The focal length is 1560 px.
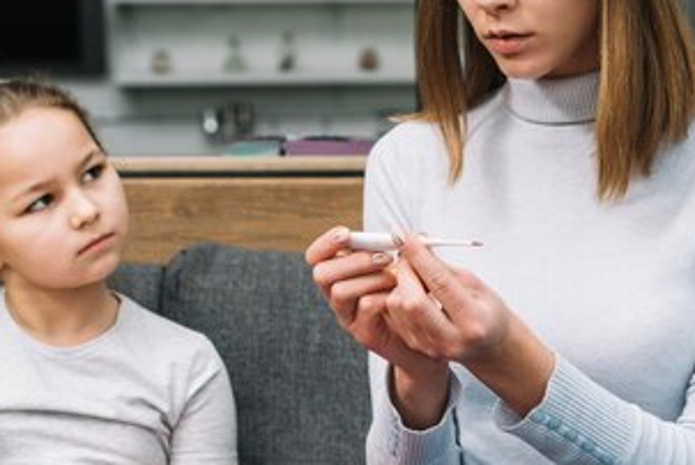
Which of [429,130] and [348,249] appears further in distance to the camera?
[429,130]

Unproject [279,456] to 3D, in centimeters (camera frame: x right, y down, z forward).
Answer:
(-7, 24, 166)

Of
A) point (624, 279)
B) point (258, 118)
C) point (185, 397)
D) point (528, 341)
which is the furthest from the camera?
point (258, 118)

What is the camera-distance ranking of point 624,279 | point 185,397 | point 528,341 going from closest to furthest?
point 528,341 < point 624,279 < point 185,397

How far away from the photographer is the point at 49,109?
1585mm

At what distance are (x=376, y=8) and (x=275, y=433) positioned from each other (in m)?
4.76

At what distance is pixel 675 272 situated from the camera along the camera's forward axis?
1.33 meters

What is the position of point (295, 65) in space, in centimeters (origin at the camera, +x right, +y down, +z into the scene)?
(-21, -66, 623)

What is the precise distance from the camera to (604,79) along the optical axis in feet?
4.42

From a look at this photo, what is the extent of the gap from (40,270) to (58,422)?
16 centimetres

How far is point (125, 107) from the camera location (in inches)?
245

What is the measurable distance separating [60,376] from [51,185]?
0.65 feet

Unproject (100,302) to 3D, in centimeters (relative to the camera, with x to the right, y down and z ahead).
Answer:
(-26, 7, 163)

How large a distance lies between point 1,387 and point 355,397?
384mm

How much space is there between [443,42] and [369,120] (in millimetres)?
4775

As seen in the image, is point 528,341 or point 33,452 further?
point 33,452

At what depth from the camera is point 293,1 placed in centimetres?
613

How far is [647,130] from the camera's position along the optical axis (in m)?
1.36

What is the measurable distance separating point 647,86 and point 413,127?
0.80 ft

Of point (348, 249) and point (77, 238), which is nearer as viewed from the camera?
point (348, 249)

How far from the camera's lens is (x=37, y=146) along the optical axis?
1.54m

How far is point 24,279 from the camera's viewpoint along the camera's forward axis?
1.61 m

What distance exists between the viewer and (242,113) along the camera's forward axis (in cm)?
547
